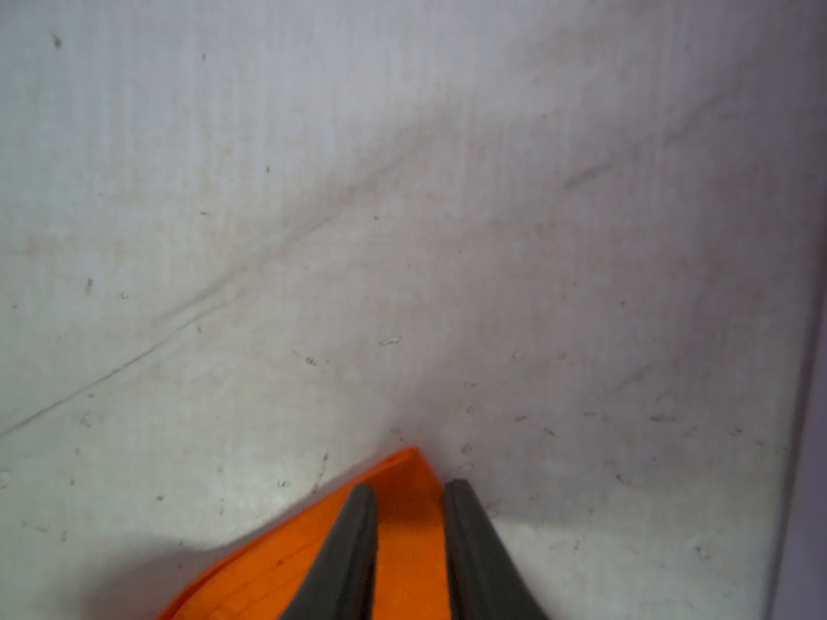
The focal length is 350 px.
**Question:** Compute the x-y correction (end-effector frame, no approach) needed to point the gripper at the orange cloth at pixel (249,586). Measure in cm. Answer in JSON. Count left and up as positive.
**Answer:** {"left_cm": 4.7, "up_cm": -2.6}

